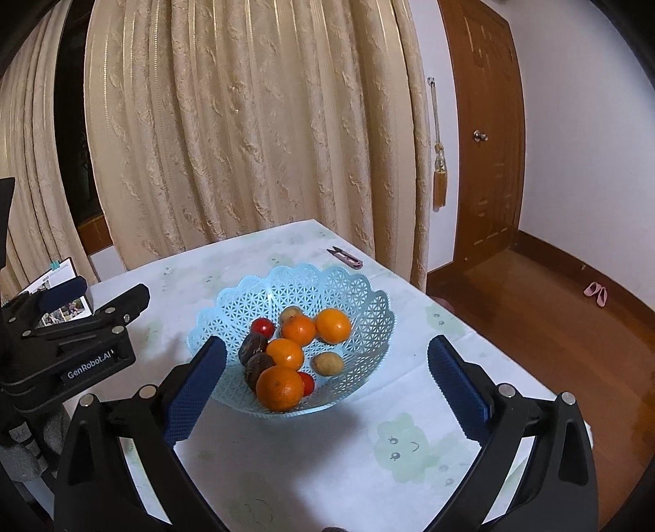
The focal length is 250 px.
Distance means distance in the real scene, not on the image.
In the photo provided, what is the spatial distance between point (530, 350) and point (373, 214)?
1.12 m

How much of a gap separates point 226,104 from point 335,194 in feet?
1.58

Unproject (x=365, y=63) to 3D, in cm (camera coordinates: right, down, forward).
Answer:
(14.9, -75.5, 69.0)

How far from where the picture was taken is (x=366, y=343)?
0.25m

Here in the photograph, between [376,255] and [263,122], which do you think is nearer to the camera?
[263,122]

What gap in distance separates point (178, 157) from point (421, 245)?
99.4 centimetres

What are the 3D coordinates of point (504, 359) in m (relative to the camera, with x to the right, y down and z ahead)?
(0.198, 0.100, 0.213)

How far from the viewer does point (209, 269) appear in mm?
482

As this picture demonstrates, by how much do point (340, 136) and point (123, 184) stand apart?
0.74 m

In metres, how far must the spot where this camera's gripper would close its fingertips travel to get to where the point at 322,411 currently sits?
0.12

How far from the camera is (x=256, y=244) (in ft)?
1.82

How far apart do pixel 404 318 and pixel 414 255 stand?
32.43 inches

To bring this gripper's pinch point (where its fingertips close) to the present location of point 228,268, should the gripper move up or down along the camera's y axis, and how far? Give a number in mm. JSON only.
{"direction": "up", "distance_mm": 36}

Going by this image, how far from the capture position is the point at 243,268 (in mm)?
464

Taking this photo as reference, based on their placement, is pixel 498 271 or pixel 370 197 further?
pixel 498 271

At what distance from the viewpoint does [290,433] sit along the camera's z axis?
18.6cm

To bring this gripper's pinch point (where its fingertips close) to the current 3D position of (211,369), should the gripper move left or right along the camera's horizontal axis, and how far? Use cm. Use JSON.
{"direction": "left", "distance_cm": 4.8}

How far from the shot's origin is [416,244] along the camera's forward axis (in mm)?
1035

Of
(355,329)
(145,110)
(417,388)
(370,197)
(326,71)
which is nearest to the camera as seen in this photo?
(417,388)

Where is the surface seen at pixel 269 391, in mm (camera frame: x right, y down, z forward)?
(-43, 97, 177)

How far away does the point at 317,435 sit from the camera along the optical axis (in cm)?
18.3

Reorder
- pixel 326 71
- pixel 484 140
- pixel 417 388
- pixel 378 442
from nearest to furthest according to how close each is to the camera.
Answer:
pixel 378 442
pixel 417 388
pixel 326 71
pixel 484 140

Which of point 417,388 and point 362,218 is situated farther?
point 362,218

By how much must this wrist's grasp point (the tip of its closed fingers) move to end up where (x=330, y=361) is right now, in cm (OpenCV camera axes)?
(0.4, 5.3, 10.1)

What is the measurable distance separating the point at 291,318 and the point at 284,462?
152 millimetres

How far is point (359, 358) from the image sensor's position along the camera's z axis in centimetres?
23.9

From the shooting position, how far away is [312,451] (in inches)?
6.69
